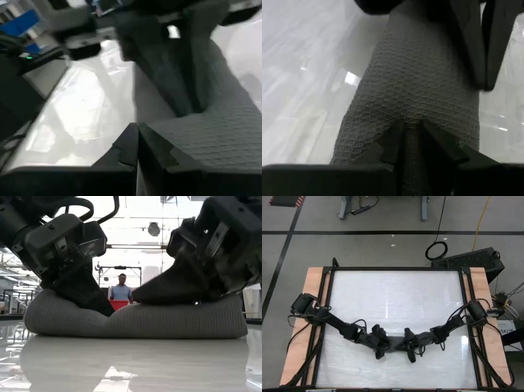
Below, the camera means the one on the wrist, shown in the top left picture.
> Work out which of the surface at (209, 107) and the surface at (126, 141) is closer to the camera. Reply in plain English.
Of the surface at (209, 107) and the surface at (126, 141), the one in front from the camera's view is the surface at (126, 141).
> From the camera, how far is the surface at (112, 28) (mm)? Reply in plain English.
Seen from the camera, the surface at (112, 28) lies at a depth of 138 mm.
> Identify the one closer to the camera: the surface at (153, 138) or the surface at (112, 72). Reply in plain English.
Checking the surface at (153, 138) against the surface at (112, 72), the one with less depth is the surface at (153, 138).
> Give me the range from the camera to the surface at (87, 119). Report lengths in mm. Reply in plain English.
Measured from the camera, the surface at (87, 119) is 230 mm away.
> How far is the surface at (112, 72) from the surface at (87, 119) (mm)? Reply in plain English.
The distance of the surface at (112, 72) from the surface at (87, 119) is about 105 mm.
